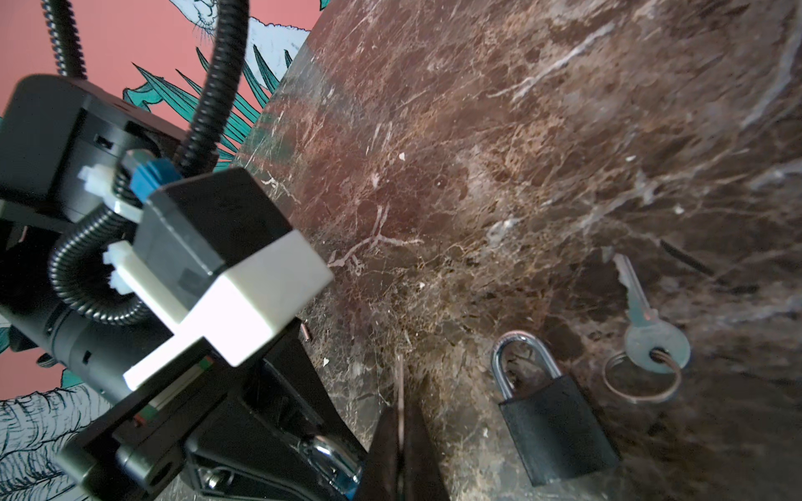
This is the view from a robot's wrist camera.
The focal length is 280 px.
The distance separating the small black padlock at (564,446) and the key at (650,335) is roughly 4.6 centimetres.
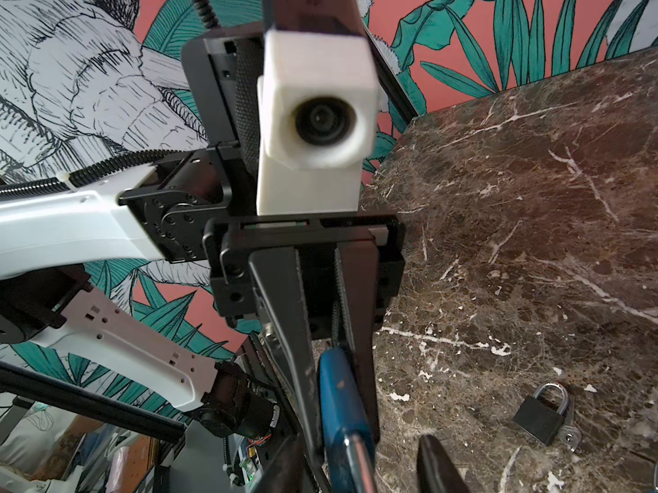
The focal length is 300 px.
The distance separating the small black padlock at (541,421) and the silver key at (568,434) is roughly 2.1 centimetres.
